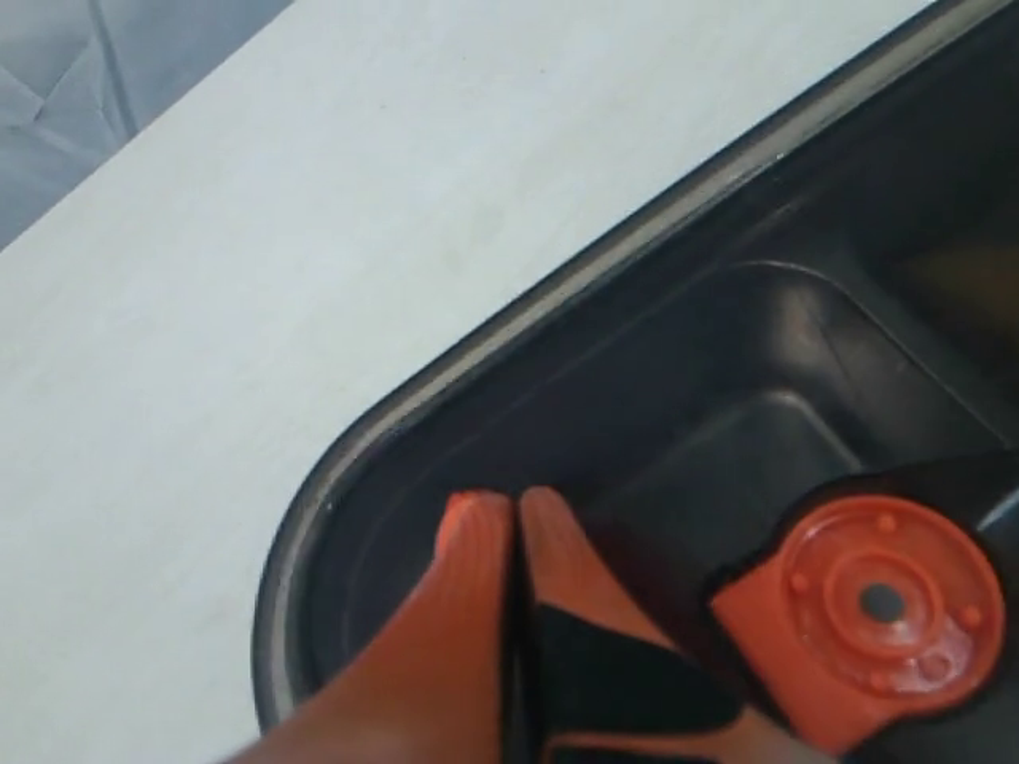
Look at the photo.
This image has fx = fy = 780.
[INFO] the orange seal breadth (cm): 3.1
[INFO] the orange seal distance from lens (cm): 9.7
